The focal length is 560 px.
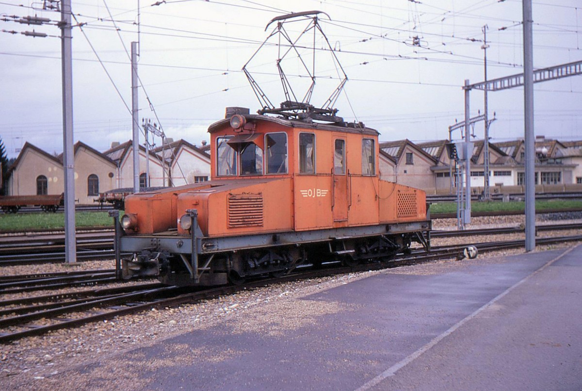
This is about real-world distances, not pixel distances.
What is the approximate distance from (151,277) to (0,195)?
1703 inches

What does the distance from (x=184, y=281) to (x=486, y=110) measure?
3451 cm

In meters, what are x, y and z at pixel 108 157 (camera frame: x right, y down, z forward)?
(-17.01, -3.51, 52.44)

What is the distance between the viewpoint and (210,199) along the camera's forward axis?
9102mm

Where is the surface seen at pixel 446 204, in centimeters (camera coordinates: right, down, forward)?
(1088, 63, 3916)

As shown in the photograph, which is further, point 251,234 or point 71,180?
point 71,180

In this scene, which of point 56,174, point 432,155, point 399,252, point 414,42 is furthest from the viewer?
point 432,155

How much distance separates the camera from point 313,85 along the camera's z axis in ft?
38.0

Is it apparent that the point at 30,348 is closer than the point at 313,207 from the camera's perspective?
Yes

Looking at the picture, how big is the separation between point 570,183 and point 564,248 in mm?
57480

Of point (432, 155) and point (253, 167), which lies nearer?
point (253, 167)

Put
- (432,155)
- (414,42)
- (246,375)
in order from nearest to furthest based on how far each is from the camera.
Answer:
(246,375) → (414,42) → (432,155)

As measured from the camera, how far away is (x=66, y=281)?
1151 cm

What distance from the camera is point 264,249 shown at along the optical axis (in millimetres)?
10633

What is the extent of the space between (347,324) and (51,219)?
27.7 meters

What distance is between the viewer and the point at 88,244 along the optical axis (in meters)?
16.7

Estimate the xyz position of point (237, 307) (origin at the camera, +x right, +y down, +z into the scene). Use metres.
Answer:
(-0.83, 1.74, 8.68)

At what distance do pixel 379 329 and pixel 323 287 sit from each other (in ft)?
9.95

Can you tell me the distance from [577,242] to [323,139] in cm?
1424

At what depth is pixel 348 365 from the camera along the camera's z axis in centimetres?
562

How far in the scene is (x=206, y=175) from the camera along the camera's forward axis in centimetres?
5188

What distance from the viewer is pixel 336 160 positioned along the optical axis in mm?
11547

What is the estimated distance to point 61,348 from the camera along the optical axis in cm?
691
